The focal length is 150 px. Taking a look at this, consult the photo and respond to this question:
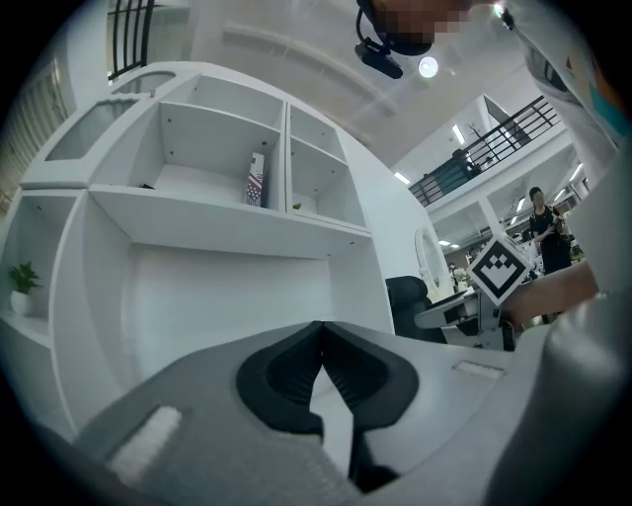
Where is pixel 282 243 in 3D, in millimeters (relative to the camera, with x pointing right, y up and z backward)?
(-98, 19, -421)

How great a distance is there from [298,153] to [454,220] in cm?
402.9

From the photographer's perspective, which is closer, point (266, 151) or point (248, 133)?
point (248, 133)

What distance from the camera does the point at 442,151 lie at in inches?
115.79

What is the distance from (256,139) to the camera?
39.2 centimetres

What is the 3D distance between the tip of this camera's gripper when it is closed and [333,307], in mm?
508

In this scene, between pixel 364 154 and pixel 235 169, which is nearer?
pixel 235 169

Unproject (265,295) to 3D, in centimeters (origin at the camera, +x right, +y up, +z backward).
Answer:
(-17.3, -15.0, -47.2)

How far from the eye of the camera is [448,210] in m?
2.521

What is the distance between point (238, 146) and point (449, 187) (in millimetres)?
4203

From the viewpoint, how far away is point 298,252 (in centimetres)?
51.2

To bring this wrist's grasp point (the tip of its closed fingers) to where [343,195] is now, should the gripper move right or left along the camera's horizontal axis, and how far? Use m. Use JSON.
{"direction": "right", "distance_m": 0.094}

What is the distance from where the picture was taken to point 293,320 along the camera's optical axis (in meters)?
0.489

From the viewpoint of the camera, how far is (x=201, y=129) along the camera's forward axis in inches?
12.08

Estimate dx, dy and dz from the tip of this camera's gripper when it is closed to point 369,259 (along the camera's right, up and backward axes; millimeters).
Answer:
(158, 24, -345)

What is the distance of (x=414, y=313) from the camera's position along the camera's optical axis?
0.726 meters

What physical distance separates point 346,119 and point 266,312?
4977mm

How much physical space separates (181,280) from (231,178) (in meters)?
0.406

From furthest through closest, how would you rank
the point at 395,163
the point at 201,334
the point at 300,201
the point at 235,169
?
1. the point at 395,163
2. the point at 300,201
3. the point at 235,169
4. the point at 201,334

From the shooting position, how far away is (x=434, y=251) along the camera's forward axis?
1.487 meters

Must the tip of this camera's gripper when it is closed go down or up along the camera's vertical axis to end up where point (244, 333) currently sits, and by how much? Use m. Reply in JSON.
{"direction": "down", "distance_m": 0.204}

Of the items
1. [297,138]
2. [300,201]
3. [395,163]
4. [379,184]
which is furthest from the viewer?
[395,163]

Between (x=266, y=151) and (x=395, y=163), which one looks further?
(x=395, y=163)

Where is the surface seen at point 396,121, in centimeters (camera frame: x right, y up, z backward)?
(226.1, 368.2, -315.6)

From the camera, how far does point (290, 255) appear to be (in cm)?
53.7

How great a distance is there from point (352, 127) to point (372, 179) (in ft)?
12.525

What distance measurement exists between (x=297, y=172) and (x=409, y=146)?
4.930 m
